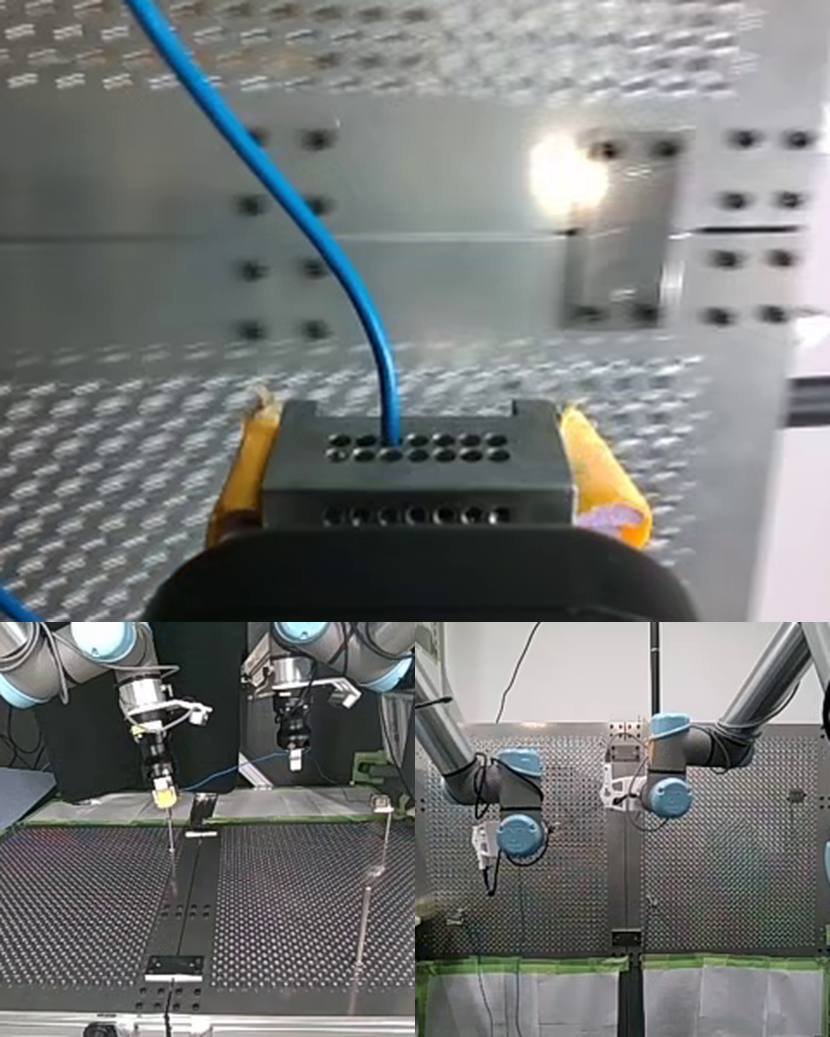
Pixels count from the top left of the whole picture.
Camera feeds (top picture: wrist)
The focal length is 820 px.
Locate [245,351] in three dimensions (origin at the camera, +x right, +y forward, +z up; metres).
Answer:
(-0.083, 0.402, -0.020)

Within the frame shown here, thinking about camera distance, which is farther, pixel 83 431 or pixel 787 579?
pixel 787 579

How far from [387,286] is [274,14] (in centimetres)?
13.4

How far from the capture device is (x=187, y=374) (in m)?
0.400

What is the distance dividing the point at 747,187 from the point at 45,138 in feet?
1.106

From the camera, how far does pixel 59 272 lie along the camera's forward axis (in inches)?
14.99

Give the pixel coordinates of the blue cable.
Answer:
[297,209]

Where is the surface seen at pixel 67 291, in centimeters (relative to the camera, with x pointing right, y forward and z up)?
(-16.2, 38.3, 0.9)

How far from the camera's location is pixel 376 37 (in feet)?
1.246

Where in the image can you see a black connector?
(417, 456)

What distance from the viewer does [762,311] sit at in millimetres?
439

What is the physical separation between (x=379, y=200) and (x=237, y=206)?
2.65 inches

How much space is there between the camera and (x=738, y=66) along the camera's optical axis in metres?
0.408

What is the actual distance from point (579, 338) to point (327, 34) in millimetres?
194

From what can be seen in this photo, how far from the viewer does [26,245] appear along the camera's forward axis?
37.6cm

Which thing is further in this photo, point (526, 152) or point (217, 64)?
point (526, 152)

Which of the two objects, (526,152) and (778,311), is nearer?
(526,152)

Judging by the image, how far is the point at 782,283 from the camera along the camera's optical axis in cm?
43.7

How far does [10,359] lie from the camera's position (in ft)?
1.265
